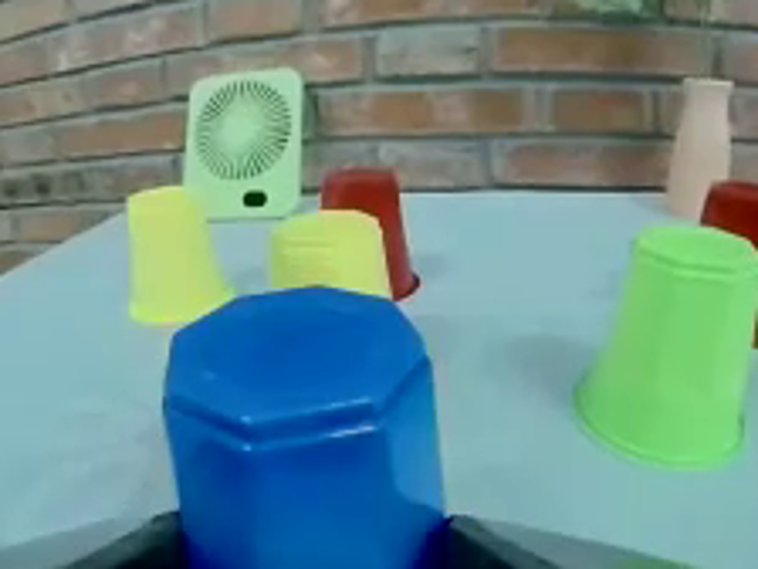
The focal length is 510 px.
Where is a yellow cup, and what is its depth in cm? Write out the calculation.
Location: (329, 248)
Edges: (269, 254), (384, 254)
Size in pixels = 384 - 269 = 115 px
Real size: about 4.8 cm
Depth = focal length * real size / size in pixels = 510 * 4.8 / 115 = 21.3 cm
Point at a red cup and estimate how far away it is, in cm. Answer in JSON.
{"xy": [353, 187], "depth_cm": 30.3}
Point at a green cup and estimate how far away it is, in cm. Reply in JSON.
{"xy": [661, 394], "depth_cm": 16.1}
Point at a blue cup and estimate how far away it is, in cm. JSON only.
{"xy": [299, 397], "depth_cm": 7.6}
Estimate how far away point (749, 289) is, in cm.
14.3
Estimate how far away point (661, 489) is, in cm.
15.3
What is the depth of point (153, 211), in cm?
30.3
